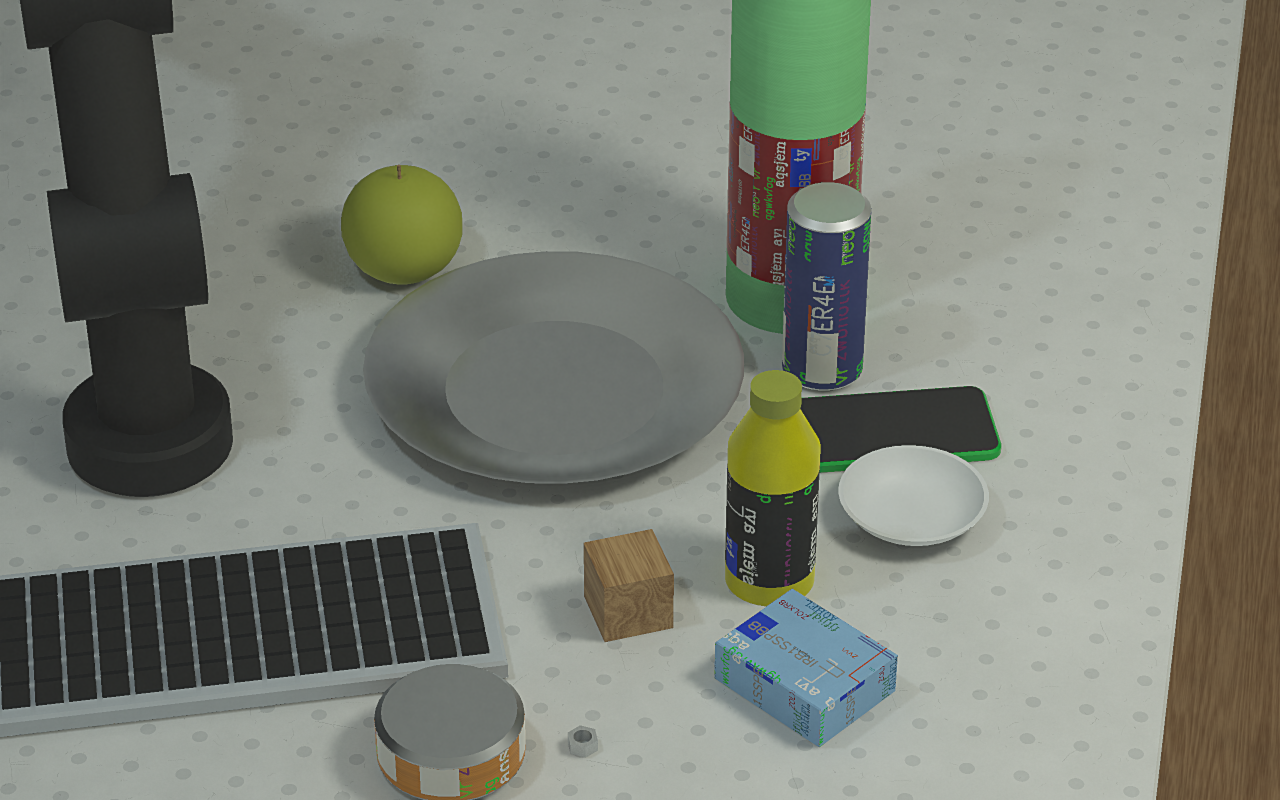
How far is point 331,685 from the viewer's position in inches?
76.25

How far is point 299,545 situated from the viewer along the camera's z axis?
2.03 m

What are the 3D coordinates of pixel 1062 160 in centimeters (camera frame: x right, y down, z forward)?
(30.2, -17.1, 238.5)

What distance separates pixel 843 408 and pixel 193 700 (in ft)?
1.57

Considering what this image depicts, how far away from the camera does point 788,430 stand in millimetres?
1942

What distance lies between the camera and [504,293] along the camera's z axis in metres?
2.24

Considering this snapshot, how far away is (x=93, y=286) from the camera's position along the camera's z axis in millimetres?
1994

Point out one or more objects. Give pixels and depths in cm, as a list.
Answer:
- can (450, 733): 187.2 cm
- cube (628, 585): 196.2 cm

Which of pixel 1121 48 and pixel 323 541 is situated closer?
pixel 323 541

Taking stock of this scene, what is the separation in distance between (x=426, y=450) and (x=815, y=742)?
336mm

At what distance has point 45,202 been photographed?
2342 millimetres

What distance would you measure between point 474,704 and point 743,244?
44.2 cm

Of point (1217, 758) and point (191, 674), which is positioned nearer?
point (191, 674)

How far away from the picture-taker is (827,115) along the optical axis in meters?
2.12

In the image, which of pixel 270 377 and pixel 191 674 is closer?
pixel 191 674

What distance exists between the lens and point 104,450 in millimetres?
2071

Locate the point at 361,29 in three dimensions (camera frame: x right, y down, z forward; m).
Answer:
(-0.210, -0.280, 2.522)

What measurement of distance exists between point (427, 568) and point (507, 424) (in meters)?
0.16
